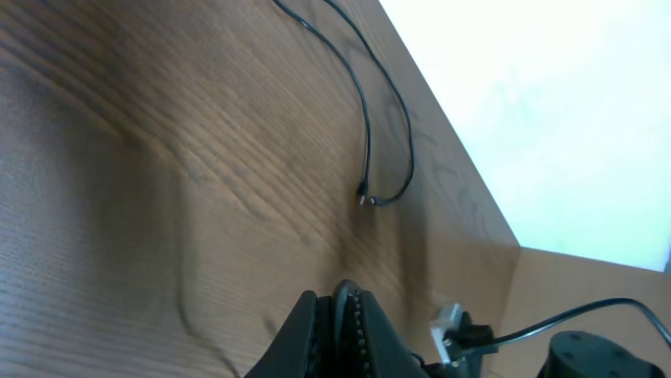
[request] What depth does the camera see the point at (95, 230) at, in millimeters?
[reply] It's roughly 263mm from the lens.
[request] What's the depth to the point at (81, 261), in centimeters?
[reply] 25.8cm.
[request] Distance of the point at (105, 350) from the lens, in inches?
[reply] I'd say 10.9in.
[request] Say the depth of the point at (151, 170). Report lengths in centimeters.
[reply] 28.8cm, roughly.
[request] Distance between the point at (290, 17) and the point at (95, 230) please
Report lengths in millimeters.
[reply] Roughly 284mm.
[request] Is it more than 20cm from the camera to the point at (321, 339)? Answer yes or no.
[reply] No
